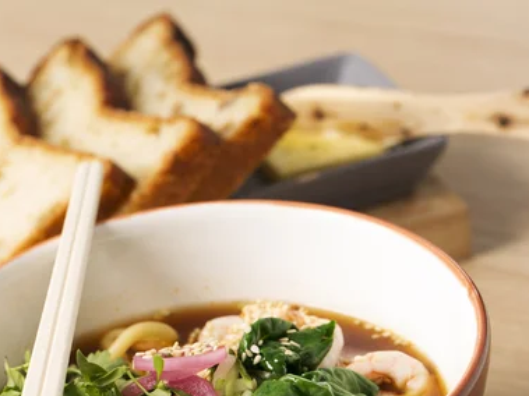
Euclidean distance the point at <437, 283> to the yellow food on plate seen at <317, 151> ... 0.180 m
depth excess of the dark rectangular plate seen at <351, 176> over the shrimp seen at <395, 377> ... 0.144 m
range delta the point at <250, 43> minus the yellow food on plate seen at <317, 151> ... 0.228 m
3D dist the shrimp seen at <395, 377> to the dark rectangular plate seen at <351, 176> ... 0.159 m
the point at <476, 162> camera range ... 0.729 m
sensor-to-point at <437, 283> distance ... 0.501 m
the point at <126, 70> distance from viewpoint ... 0.760 m
